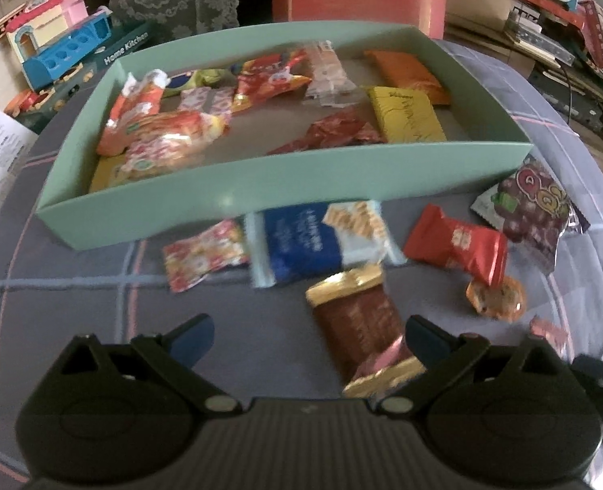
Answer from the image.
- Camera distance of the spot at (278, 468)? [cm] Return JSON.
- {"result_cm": 4.2}
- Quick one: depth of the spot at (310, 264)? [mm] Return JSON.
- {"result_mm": 180}
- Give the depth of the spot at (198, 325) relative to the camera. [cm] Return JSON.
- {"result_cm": 11.7}
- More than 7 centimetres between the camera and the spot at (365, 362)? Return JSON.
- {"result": true}
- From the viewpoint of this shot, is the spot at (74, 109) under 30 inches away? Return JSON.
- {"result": true}
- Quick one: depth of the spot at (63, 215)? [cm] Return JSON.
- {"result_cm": 15.8}
